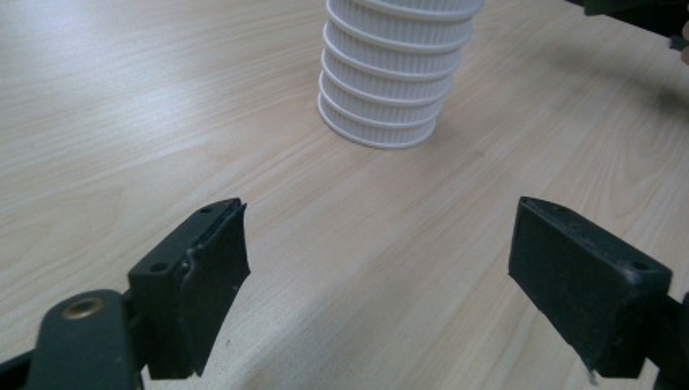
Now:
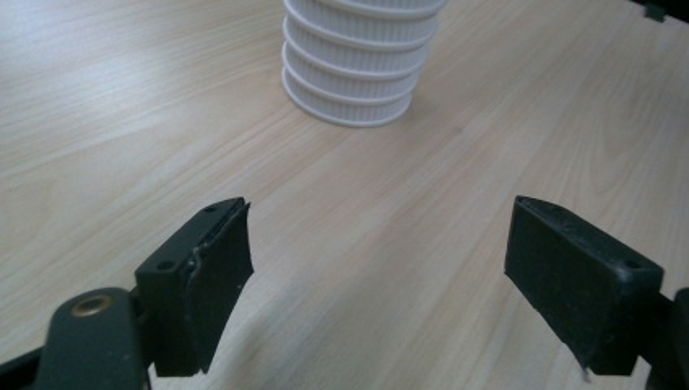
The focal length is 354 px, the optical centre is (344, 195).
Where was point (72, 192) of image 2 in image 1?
[137, 198]
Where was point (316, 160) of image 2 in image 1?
[347, 177]
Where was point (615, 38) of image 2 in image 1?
[638, 69]
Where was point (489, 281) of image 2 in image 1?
[508, 292]
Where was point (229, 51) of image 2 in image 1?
[271, 79]
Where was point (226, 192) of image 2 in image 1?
[267, 202]
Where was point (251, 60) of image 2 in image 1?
[290, 87]
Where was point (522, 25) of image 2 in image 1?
[544, 56]
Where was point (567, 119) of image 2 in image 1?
[588, 145]
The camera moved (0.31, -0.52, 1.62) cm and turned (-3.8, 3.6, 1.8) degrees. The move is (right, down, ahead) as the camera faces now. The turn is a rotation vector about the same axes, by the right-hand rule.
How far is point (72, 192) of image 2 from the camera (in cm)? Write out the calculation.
In image 1: (137, 198)
Lens distortion: small
With the camera's turn undone = (137, 198) rotated by (3.8, -3.6, -1.8) degrees = (106, 181)
Shift in x = 106 − 72 = 34 px
Pixels from centre = 106 − 344 = -238 px
Depth = (focal length × move right − pixels from centre × move ahead) ÷ shift = (354 × 0.31 − (-238) × 1.62) ÷ 34 = (109.74 − (-385.56)) ÷ 34 = 495.3 ÷ 34 = 14.6 cm
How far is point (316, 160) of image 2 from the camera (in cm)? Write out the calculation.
In image 1: (347, 177)
Lens distortion: small
With the camera's turn undone = (347, 177) rotated by (3.8, -3.6, -1.8) degrees = (324, 154)
Shift in x = 324 − 316 = 8 px, too small to triangulate
Estimated depth ≈ 17.5 cm
